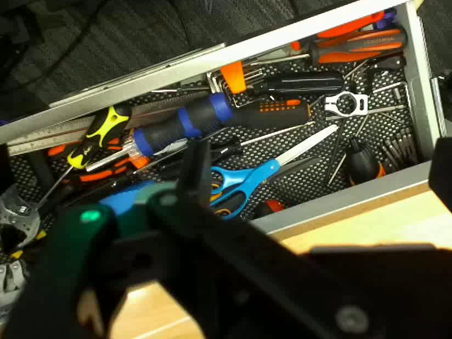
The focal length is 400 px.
Prompt: To make space for a caption beside the handle seen at (364, 44), away from the stubby black-and-yellow screwdriver seen at (108, 124), should the image be padded on the right or left edge?
Response: right

Prompt: Scrolling through this picture from its upper end, which of the stubby black-and-yellow screwdriver seen at (108, 124) or the scissors seen at (242, 181) do you come across first?
Response: the stubby black-and-yellow screwdriver

Prompt: Which half of the frame is the worse place to drop a tool that must not touch the handle seen at (364, 44), right or left?
Response: right

Prompt: Sweeping a ruler's edge bottom-to-top across the picture, which object does it meet first, the handle seen at (364, 44) or the scissors seen at (242, 181)?
Response: the scissors

Prompt: Would denying that the stubby black-and-yellow screwdriver seen at (108, 124) is to the left of the scissors seen at (242, 181) be a mistake?
Response: yes

